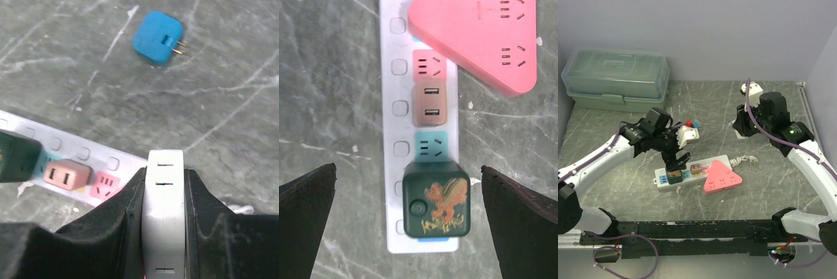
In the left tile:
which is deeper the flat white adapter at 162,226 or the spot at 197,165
spot at 197,165

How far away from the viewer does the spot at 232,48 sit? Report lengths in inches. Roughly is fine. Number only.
15

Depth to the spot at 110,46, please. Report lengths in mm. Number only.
433

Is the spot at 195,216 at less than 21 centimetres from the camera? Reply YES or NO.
YES.

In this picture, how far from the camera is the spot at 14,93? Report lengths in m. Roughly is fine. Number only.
0.46

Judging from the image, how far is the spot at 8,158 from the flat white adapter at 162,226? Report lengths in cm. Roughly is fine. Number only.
29

